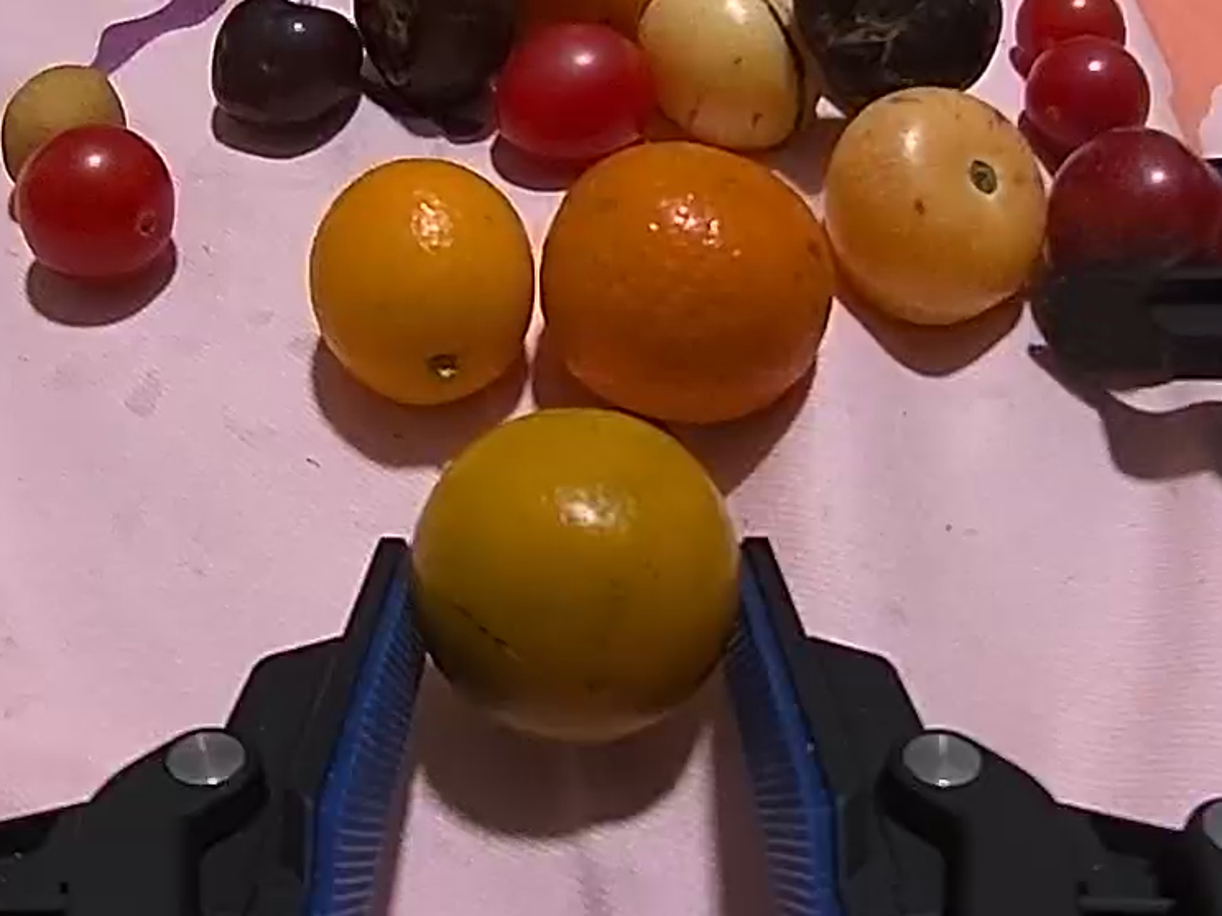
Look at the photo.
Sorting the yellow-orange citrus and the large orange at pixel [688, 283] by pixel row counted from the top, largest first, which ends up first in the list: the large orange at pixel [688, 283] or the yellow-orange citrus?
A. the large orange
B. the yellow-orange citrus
B. the yellow-orange citrus
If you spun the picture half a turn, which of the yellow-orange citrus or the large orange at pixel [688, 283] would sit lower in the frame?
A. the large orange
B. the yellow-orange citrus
A. the large orange
